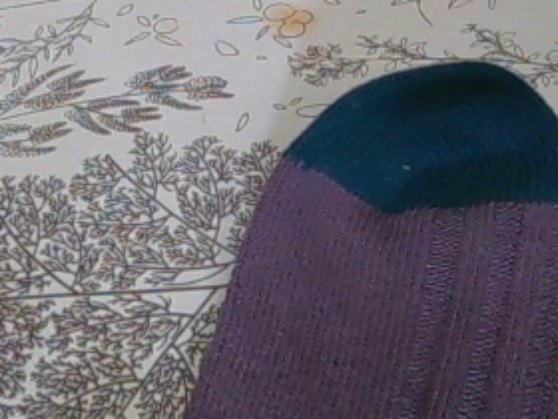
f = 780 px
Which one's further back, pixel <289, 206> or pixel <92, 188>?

Pixel <92, 188>.

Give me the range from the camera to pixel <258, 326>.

6.8 in.

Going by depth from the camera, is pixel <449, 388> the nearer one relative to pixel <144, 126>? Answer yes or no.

Yes.

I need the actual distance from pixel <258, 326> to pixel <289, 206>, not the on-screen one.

1.1 in.

